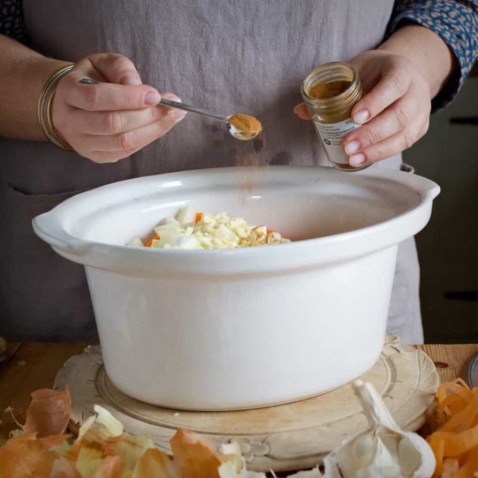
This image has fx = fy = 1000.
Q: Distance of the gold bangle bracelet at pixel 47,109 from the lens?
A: 91.5 centimeters
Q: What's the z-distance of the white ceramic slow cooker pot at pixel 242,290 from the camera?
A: 73.7 centimeters
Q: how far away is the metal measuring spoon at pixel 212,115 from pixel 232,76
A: 9.0 centimeters
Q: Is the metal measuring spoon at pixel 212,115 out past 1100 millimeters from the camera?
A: No
